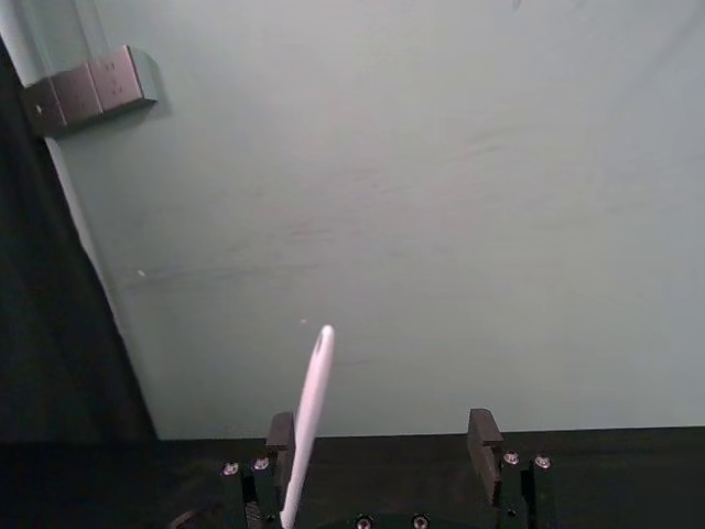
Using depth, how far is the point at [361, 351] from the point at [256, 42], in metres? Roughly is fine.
0.55 metres

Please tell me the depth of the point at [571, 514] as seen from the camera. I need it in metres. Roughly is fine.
0.32 metres

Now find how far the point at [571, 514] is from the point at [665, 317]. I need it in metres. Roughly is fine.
0.45 metres

